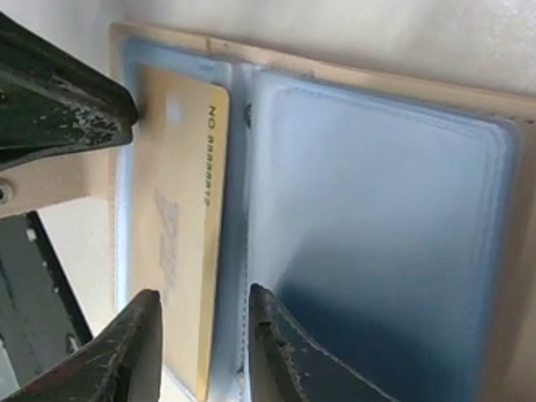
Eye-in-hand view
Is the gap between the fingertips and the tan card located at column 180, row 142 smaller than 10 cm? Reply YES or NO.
YES

